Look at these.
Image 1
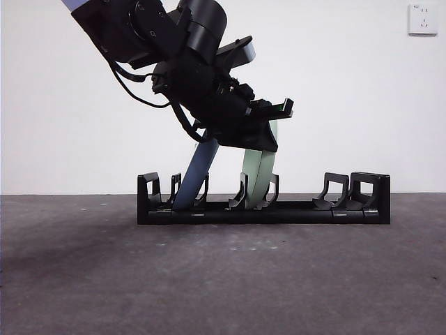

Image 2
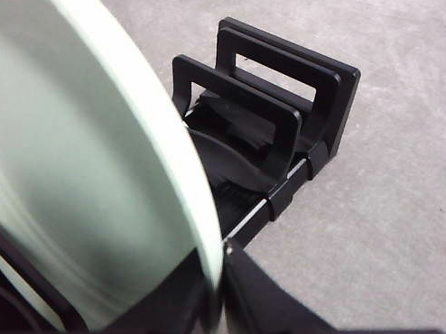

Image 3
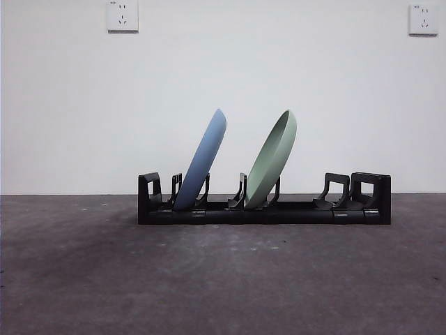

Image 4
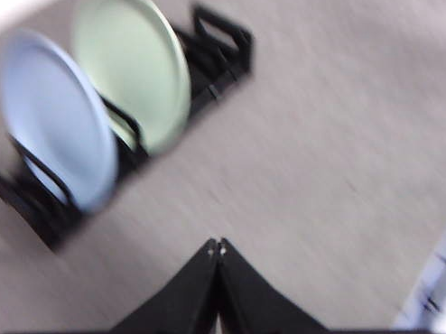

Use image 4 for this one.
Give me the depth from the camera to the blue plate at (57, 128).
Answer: 20.0 inches
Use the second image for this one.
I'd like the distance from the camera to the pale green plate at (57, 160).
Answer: 6.0 inches
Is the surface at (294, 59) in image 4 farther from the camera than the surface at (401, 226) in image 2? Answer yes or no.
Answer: yes
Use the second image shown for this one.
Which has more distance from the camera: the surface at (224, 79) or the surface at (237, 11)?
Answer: the surface at (237, 11)
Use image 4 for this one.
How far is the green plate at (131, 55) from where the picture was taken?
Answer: 21.4 inches
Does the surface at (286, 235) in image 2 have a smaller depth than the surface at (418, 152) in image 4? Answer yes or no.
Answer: yes
